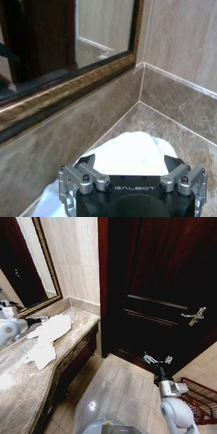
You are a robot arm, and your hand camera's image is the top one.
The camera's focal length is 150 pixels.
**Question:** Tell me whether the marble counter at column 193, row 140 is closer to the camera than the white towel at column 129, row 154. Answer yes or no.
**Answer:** No.

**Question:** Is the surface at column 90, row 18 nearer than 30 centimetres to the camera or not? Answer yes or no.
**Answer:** No.

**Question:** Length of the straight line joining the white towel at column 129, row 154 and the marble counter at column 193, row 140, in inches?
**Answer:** 11.5 inches or so.

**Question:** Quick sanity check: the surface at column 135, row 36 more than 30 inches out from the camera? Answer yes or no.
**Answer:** No.

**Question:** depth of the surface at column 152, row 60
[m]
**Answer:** Depth: 0.542 metres.

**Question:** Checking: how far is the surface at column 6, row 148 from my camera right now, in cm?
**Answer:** 23.6 centimetres.

